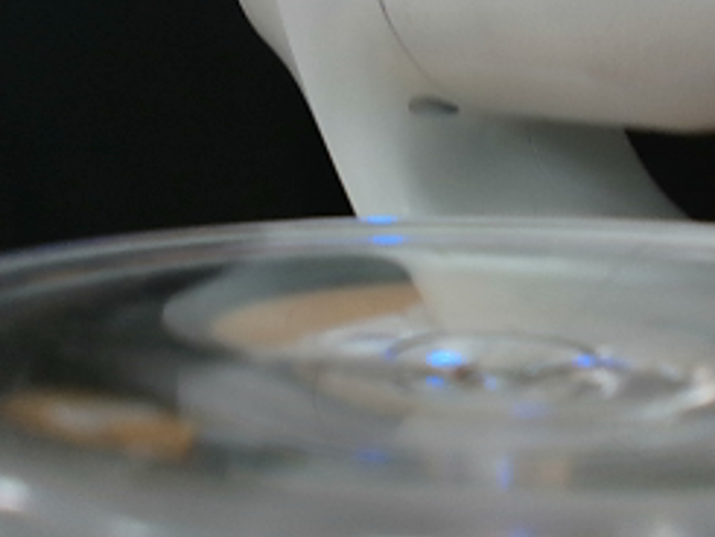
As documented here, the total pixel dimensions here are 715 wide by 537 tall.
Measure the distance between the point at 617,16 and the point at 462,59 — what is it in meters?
0.054

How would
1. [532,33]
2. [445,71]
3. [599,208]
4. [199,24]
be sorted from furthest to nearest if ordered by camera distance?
[199,24], [599,208], [445,71], [532,33]

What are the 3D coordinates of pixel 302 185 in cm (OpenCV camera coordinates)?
(-3.5, -5.2, 55.7)

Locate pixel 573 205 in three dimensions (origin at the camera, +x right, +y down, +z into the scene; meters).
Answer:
(0.070, -0.020, 0.284)

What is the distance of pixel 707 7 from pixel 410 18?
0.287 ft

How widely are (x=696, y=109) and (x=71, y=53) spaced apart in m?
0.403

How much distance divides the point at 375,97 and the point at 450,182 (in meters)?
0.035

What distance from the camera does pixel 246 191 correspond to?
55.2cm

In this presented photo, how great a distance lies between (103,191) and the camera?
533 mm

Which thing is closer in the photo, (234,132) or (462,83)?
(462,83)

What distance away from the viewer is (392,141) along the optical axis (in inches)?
10.72

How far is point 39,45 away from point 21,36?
1.0 cm

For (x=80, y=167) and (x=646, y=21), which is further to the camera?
(x=80, y=167)

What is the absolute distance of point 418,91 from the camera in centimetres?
26.0

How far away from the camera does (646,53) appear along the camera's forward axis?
19.1cm

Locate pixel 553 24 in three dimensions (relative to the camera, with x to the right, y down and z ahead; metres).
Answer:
(0.046, -0.057, 0.205)

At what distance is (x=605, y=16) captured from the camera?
0.192 m

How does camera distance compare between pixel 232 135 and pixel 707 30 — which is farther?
pixel 232 135

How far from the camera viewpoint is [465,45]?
0.230 metres

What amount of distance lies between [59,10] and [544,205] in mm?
342

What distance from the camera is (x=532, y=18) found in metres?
0.209

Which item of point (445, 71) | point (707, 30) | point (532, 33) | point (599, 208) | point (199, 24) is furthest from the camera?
point (199, 24)

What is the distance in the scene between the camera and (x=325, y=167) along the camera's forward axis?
21.84 inches
